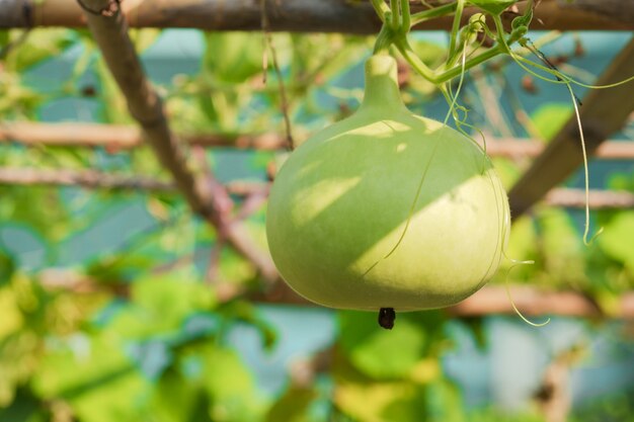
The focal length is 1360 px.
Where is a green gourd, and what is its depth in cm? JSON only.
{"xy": [386, 209], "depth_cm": 86.9}
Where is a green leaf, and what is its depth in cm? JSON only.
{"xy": [381, 345], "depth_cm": 207.7}
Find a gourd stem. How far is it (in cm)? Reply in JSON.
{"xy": [382, 85], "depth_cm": 96.4}
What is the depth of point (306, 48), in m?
1.893
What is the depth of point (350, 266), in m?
0.881
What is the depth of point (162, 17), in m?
1.154
